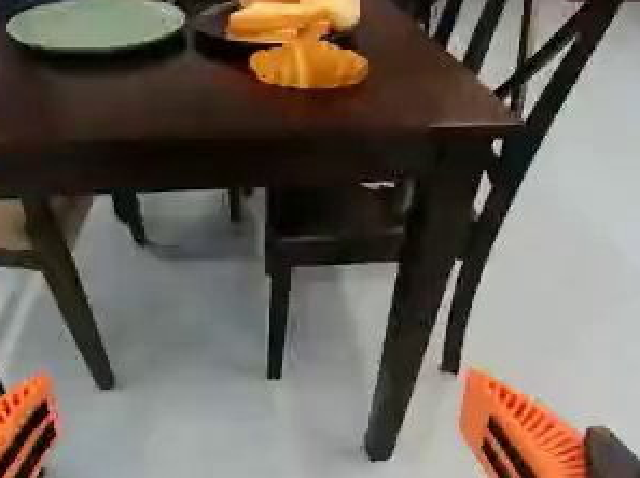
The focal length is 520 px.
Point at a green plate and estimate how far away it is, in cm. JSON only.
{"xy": [82, 24], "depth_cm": 76.7}
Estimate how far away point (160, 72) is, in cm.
64.7
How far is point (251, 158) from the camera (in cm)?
54.6
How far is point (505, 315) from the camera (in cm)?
134.4
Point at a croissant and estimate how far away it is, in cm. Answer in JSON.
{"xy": [307, 63], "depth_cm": 59.6}
